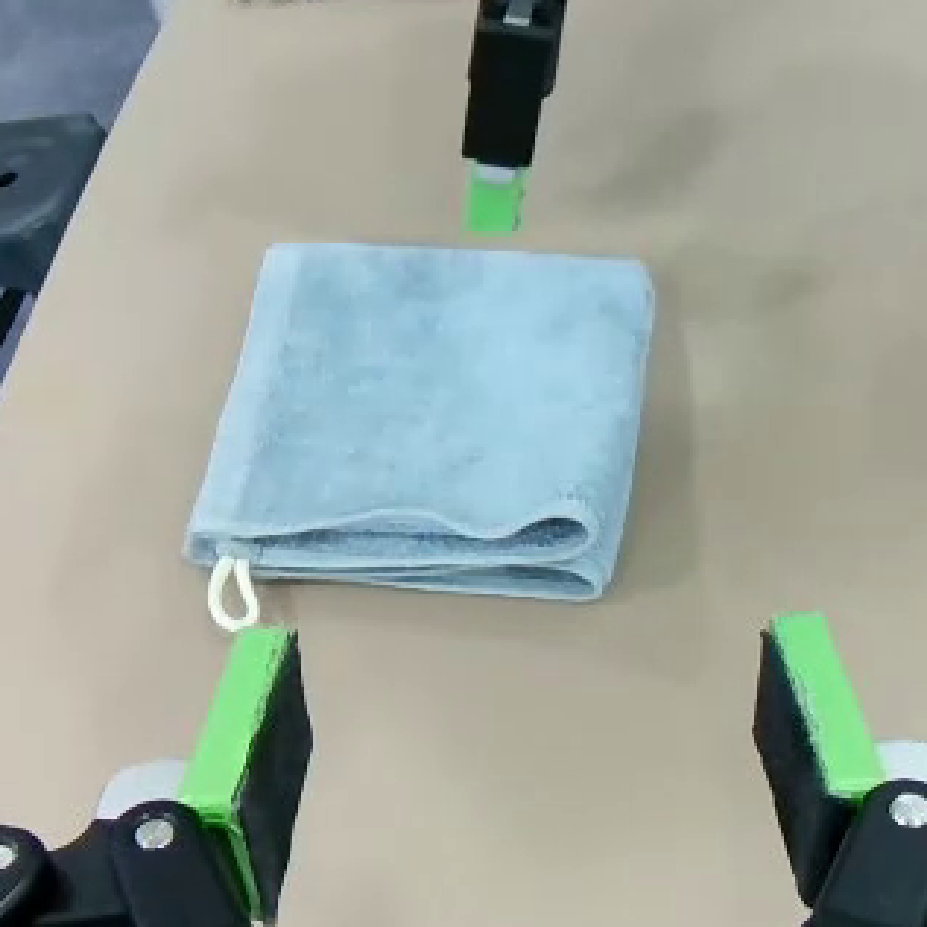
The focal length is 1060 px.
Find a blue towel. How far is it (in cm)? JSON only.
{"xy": [434, 419], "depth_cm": 45.3}
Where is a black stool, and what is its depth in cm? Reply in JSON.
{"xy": [13, 197], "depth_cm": 133.8}
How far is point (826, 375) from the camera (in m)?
0.459
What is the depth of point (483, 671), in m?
0.388
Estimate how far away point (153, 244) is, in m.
0.550
